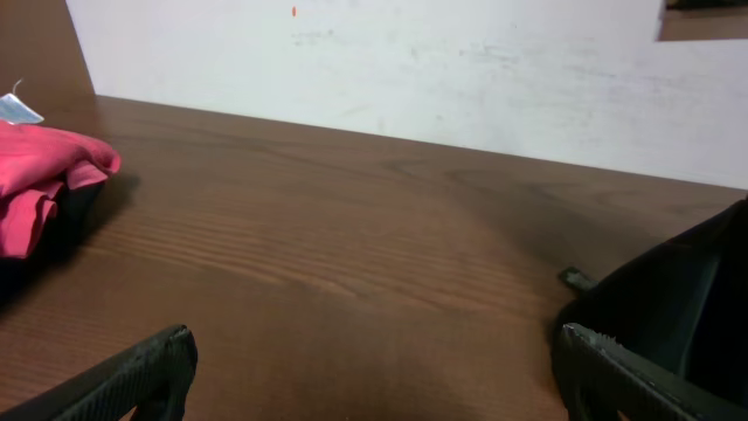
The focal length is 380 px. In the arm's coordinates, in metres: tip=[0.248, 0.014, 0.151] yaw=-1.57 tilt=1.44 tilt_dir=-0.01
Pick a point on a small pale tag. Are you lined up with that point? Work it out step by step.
Small pale tag: at (16, 112)
Spot straight below the gripper: below the image
Offset right in the image ≈ -0.325 m
Offset up in the image ≈ 0.276 m
Image right, in the arm's axes = (cos(yaw), sin(yaw)) = (cos(-1.57), sin(-1.57)) = (0.001, -1.000)
Image up, in the arm's axes = (-sin(yaw), cos(yaw)) = (1.000, 0.001)
Move = offset right × image right + offset up × image up = -0.325 × (0.001, -1.000) + 0.276 × (1.000, 0.001) = (0.276, 0.325) m
Target = tip + move = (0.248, 0.014) + (0.276, 0.325) = (0.524, 0.339) m
Distance to move = √(0.276² + 0.325²) = 0.426 m
Lined up (within 0.02 m)? 0.426 ≥ 0.02, so no
